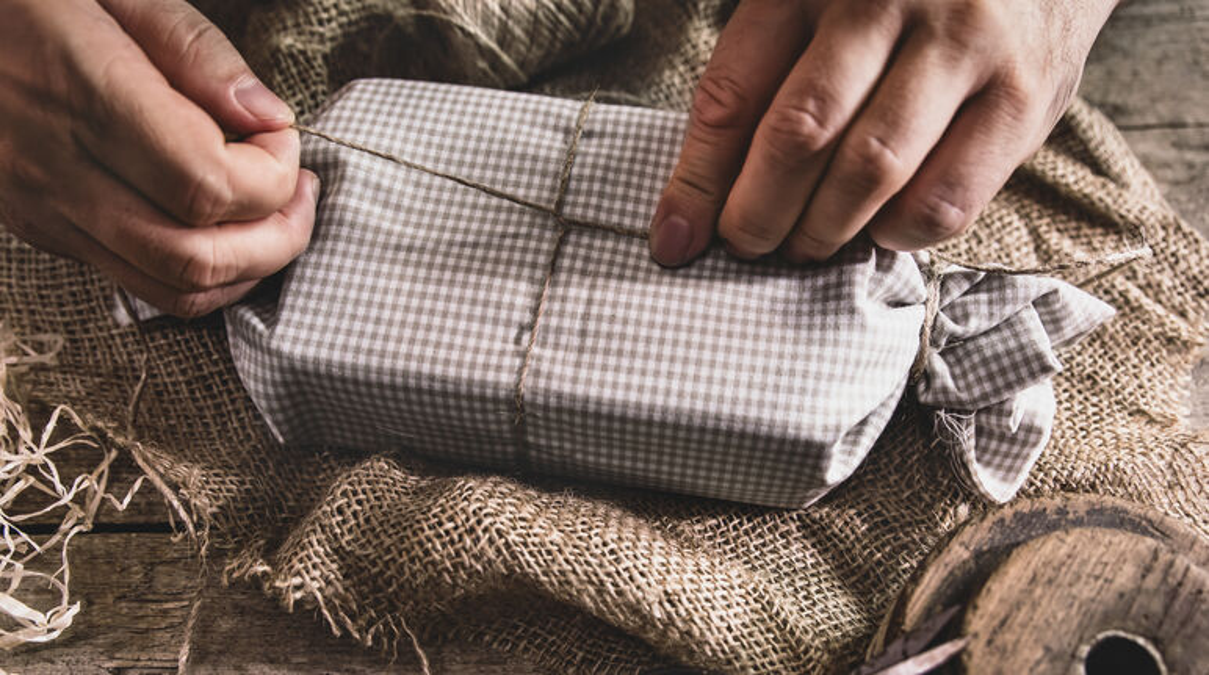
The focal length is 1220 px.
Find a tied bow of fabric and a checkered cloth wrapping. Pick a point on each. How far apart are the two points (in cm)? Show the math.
Tied bow of fabric: at (996, 367), depth ≈ 35.0 cm
Checkered cloth wrapping: at (616, 318), depth ≈ 34.0 cm
Gap across the image ≈ 11.0 cm
Depth gap = 35.0 − 34.0 = 1.0 cm
Total distance = √(gap across the image² + depth gap²) = √(11.0² + 1.0²) = 11.0 cm
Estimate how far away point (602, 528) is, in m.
0.35
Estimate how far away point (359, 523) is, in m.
0.35
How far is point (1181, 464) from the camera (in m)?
0.37
